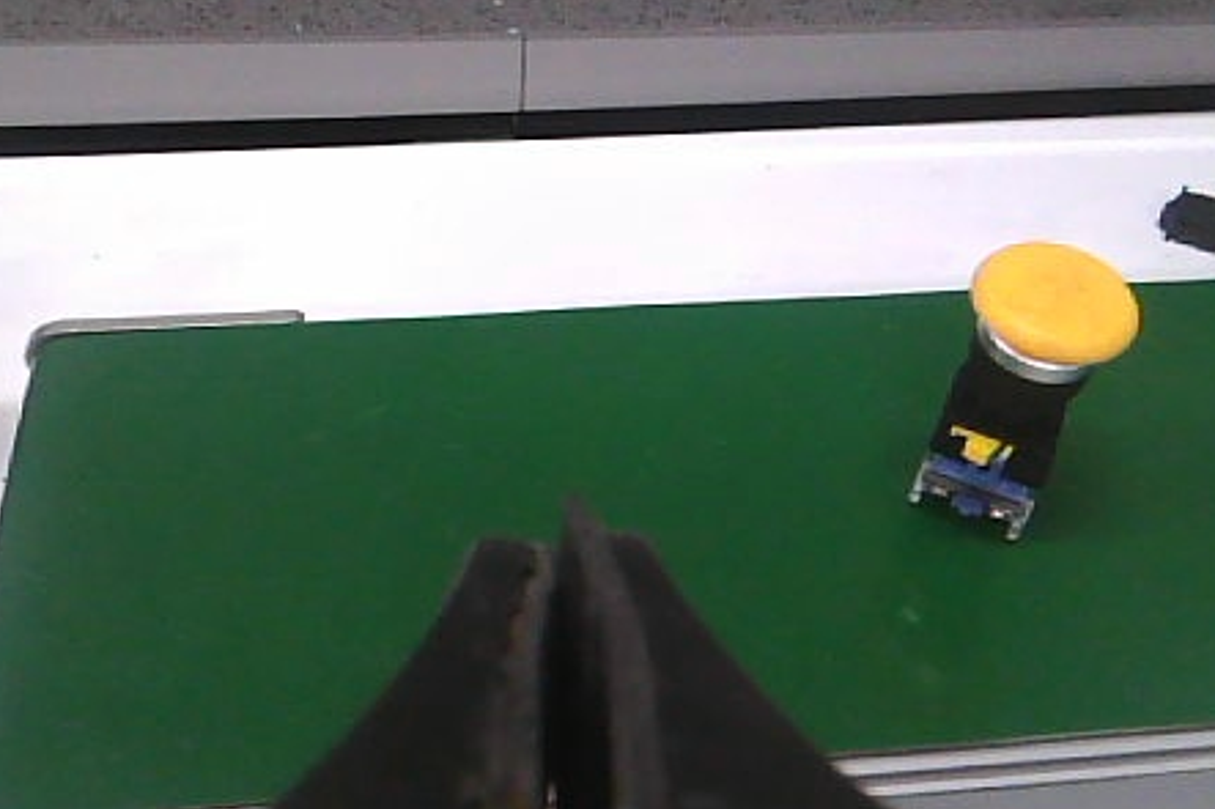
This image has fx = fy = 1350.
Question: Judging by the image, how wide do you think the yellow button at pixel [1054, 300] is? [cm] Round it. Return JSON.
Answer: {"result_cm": 4}

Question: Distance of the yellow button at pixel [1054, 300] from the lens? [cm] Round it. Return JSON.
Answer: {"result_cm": 33}

